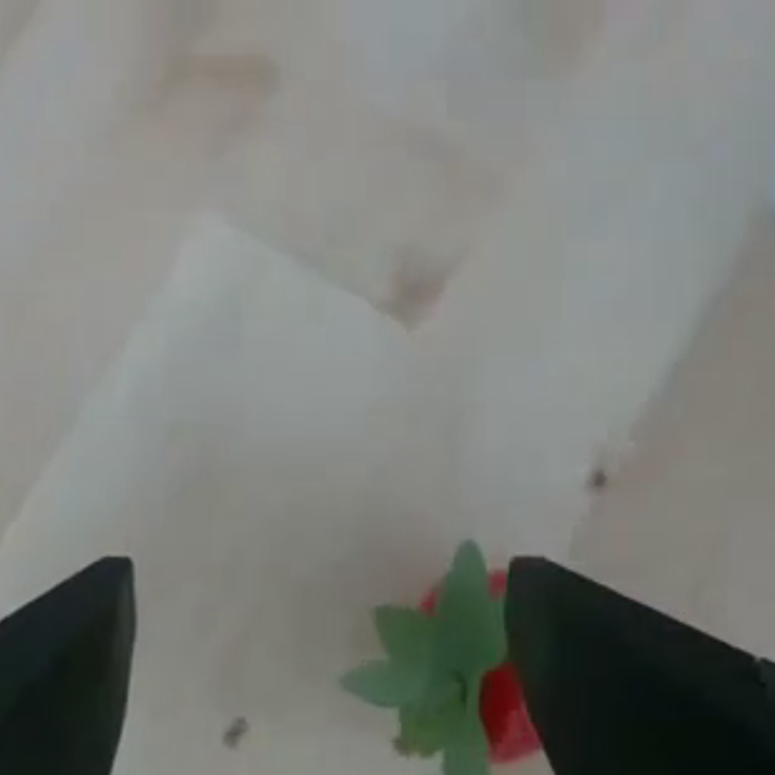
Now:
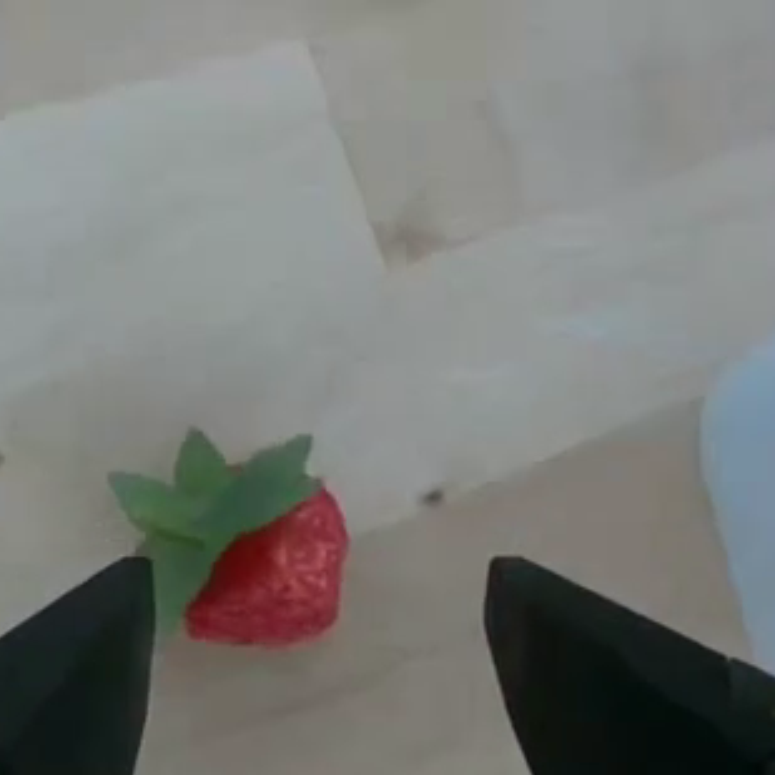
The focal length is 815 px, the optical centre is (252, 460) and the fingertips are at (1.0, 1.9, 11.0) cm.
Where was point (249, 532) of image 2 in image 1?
[494, 669]
